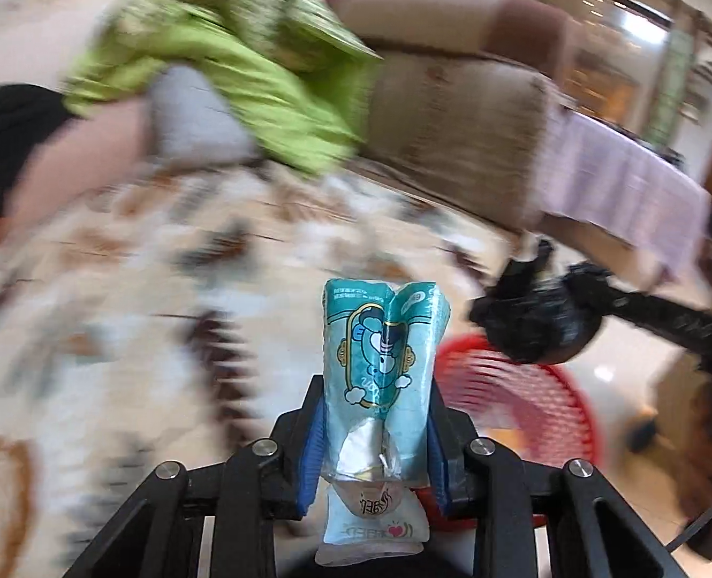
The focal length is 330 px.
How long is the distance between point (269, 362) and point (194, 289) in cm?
13.3

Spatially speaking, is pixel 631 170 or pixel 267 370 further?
pixel 631 170

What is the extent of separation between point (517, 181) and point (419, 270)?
1.003ft

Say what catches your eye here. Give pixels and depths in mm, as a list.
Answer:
- snack wrapper [384,350]: 106 mm
- patterned sofa cover [135,291]: 314 mm

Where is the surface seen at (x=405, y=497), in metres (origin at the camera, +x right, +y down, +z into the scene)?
(0.016, 0.071, 0.095)

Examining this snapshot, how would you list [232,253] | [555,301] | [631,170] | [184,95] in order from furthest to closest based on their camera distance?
1. [631,170]
2. [184,95]
3. [232,253]
4. [555,301]

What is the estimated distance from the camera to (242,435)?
8.44 inches

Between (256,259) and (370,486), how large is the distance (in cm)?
33.7

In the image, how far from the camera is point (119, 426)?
0.623 feet

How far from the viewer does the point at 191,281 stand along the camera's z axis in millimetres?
339

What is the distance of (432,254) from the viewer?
456 mm

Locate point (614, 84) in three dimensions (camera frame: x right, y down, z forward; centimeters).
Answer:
(289.1, -238.9, 231.1)

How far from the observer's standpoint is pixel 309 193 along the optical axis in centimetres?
55.4

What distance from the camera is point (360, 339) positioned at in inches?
4.28

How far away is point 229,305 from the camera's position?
1.044 ft

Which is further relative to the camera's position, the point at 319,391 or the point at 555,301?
the point at 555,301

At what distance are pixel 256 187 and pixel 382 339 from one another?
0.532m

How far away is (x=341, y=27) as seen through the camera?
0.592 m
